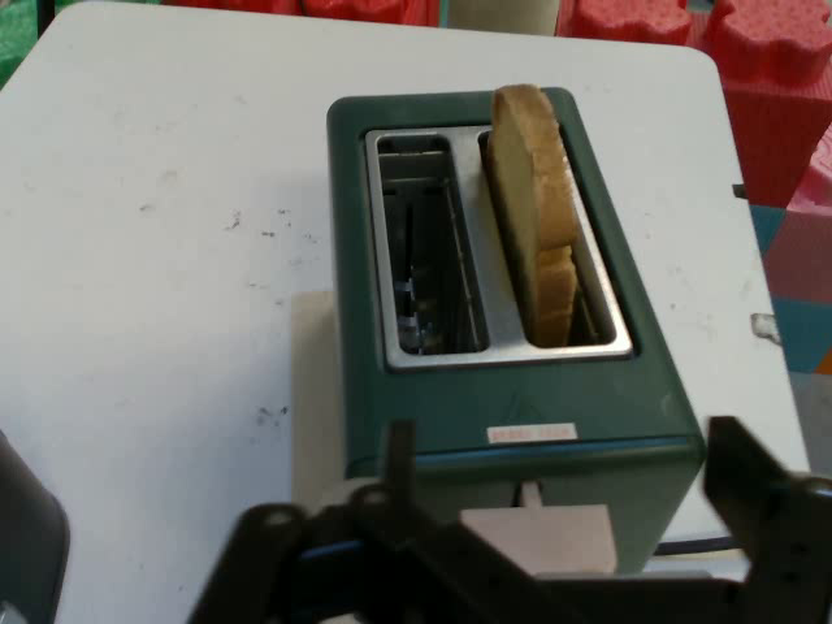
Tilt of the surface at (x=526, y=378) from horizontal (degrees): 1
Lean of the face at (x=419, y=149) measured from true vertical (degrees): 5
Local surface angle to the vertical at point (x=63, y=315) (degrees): 90
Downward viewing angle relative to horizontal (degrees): 51
